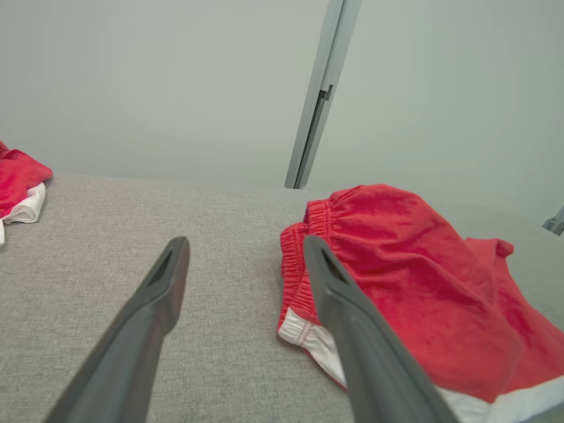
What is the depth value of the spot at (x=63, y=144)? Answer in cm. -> About 57.6 centimetres
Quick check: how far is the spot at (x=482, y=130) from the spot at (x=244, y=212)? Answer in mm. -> About 784 millimetres
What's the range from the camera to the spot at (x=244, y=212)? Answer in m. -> About 0.354 metres
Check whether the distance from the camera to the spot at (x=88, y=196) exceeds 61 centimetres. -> No
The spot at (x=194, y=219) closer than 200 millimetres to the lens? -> No
